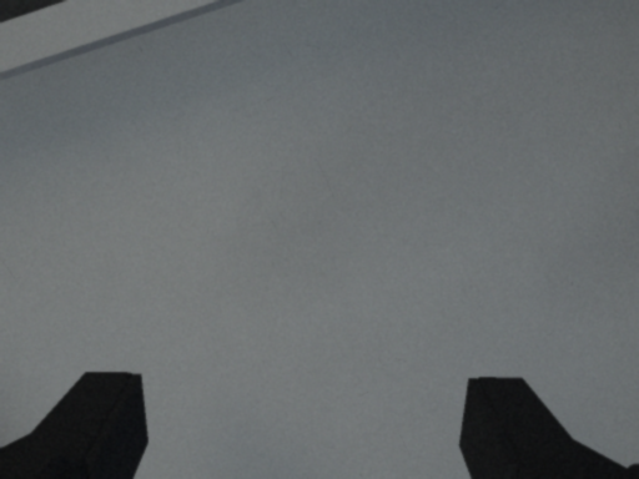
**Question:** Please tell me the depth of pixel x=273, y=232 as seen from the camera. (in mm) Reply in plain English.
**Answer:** Along the camera's viewing axis, pixel x=273, y=232 is 125 millimetres out.

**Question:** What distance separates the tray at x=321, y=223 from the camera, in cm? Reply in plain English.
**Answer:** The depth of the tray at x=321, y=223 is 12.4 centimetres.

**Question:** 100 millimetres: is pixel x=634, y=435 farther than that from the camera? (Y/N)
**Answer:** Y

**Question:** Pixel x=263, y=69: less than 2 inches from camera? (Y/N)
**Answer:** N

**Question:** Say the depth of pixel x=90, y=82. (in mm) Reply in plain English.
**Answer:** The z-distance from the camera to pixel x=90, y=82 is 112 millimetres.

